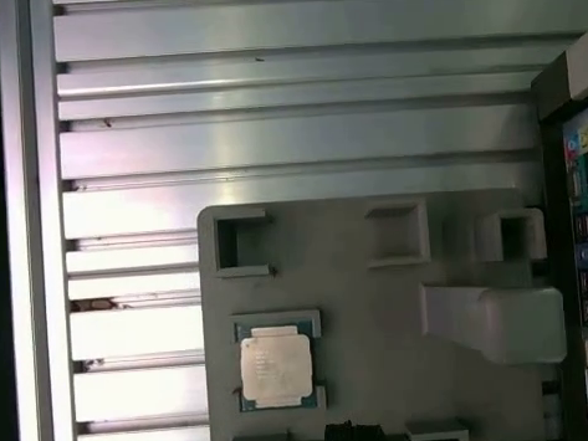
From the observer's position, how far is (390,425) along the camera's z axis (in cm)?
30.4

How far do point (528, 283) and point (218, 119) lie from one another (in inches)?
9.19

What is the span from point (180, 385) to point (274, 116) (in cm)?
18.8

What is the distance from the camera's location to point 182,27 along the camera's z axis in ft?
1.129

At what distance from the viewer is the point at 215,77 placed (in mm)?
340

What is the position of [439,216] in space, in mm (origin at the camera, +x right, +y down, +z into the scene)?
(96, -2, 319)

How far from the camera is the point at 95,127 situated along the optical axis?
1.118 feet

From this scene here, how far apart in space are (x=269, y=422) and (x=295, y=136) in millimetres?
188

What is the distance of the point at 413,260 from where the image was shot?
0.278 metres

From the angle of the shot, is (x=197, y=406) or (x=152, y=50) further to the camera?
(x=152, y=50)

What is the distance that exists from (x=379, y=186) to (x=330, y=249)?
2.12 inches

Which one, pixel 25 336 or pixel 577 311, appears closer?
pixel 577 311

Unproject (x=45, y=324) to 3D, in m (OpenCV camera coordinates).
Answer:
(-0.162, 0.068, 0.325)

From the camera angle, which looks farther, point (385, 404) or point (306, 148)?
point (306, 148)

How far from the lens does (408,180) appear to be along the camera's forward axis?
0.328 meters

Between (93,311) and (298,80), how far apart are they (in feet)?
0.674

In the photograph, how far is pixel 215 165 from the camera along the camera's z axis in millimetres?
333

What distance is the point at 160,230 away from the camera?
0.329 m

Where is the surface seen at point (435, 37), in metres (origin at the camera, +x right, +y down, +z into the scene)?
(0.097, -0.124, 0.338)

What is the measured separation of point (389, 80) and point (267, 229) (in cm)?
13.1

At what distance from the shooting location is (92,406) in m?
0.318
